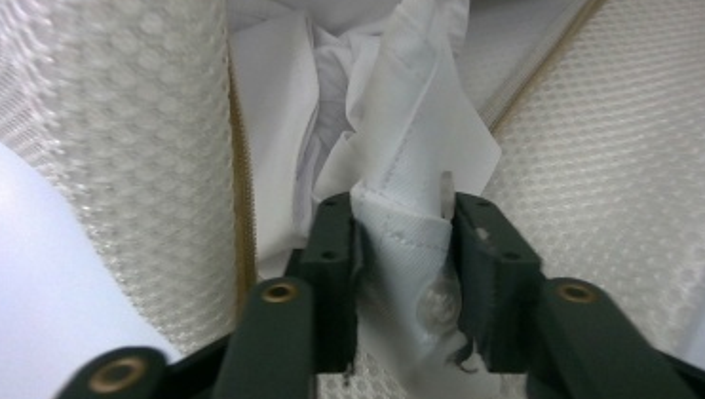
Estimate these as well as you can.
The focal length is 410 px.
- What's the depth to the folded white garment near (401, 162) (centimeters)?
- around 9cm
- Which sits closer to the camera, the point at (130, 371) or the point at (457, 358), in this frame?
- the point at (130, 371)
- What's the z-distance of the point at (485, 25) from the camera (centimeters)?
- around 17cm
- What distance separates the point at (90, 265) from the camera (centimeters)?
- around 17cm
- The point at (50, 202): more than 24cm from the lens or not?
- no
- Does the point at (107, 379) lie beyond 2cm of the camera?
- yes
